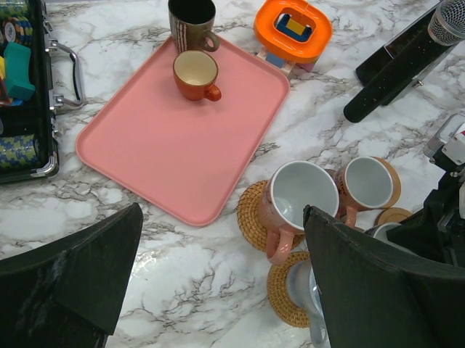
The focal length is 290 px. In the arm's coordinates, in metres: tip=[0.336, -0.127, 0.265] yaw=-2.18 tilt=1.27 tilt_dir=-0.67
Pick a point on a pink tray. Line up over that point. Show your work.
Pink tray: at (182, 152)
Where the gripper would land: (192, 262)
Gap right in the image ~ -0.024 m
Gap up in the image ~ 0.154 m
Image right, in the arm's axes = (cos(yaw), sin(yaw)) = (cos(-2.18), sin(-2.18)) = (-0.572, -0.820)
Image up, in the arm's axes = (-sin(yaw), cos(yaw)) = (0.820, -0.572)
Move = gap right * image right + gap up * image up = -0.024 * (-0.572, -0.820) + 0.154 * (0.820, -0.572) = (0.140, -0.068) m
Target = tip + move = (0.336, -0.127) + (0.140, -0.068) = (0.476, -0.195) m
Length of the move = sqrt(0.140**2 + (-0.068)**2) = 0.156 m
Lined up to begin with (within 0.02 m)? 0.156 >= 0.02, so no
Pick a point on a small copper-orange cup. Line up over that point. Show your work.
Small copper-orange cup: at (194, 67)
Where the gripper would land: (192, 262)
Gap right in the image ~ -0.017 m
Gap up in the image ~ 0.264 m
Image right, in the arm's axes = (cos(yaw), sin(yaw)) = (cos(-2.18), sin(-2.18)) = (-0.572, -0.820)
Image up, in the arm's axes = (-sin(yaw), cos(yaw)) = (0.820, -0.572)
Move = gap right * image right + gap up * image up = -0.017 * (-0.572, -0.820) + 0.264 * (0.820, -0.572) = (0.226, -0.137) m
Target = tip + move = (0.336, -0.127) + (0.226, -0.137) = (0.562, -0.264) m
Length of the move = sqrt(0.226**2 + (-0.137)**2) = 0.264 m
Lined up to begin with (within 0.02 m)? 0.264 >= 0.02, so no
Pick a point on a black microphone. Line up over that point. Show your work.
Black microphone: at (445, 32)
Where the gripper would land: (192, 262)
Gap right in the image ~ 0.256 m
Gap up in the image ~ 0.235 m
Image right, in the arm's axes = (cos(yaw), sin(yaw)) = (cos(-2.18), sin(-2.18)) = (-0.572, -0.820)
Image up, in the arm's axes = (-sin(yaw), cos(yaw)) = (0.820, -0.572)
Move = gap right * image right + gap up * image up = 0.256 * (-0.572, -0.820) + 0.235 * (0.820, -0.572) = (0.046, -0.344) m
Target = tip + move = (0.336, -0.127) + (0.046, -0.344) = (0.382, -0.471) m
Length of the move = sqrt(0.046**2 + (-0.344)**2) = 0.347 m
Lined up to begin with (within 0.02 m)? 0.347 >= 0.02, so no
